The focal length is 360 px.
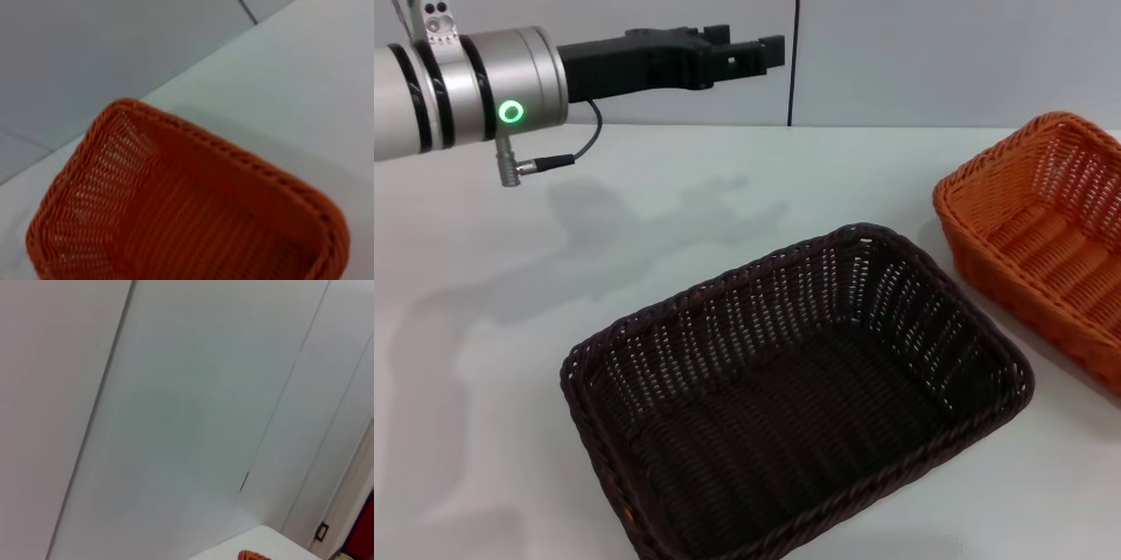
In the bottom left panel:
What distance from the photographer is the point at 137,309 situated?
0.315 metres

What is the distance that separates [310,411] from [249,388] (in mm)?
327

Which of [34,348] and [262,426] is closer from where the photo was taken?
[34,348]

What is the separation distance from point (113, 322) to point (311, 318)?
0.418 metres

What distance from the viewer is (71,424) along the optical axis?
31.0 centimetres

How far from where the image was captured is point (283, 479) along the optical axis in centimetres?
85.8

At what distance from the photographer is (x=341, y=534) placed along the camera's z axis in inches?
93.27

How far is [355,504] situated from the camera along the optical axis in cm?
226.0

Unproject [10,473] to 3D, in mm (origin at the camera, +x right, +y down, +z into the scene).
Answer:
(-136, 41, 284)

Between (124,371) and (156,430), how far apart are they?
3.75 inches

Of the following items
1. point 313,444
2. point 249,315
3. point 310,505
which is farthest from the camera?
point 310,505

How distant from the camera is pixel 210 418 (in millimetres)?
485

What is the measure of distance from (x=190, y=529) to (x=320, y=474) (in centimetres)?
72.8

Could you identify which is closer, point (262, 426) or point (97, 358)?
point (97, 358)

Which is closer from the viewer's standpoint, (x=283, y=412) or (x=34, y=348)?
(x=34, y=348)

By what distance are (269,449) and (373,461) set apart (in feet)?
5.520

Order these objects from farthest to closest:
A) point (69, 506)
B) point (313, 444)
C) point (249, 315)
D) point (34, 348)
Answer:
point (313, 444) > point (249, 315) > point (69, 506) > point (34, 348)

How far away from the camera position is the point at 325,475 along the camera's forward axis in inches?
48.53

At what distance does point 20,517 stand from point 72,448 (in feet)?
0.238

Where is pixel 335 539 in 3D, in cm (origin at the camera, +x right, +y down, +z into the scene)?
(101.2, 78.4, 238.7)

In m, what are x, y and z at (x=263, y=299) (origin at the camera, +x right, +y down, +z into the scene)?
(0.105, -0.159, 0.466)

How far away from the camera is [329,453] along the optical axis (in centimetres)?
113.4

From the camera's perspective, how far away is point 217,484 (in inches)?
23.14
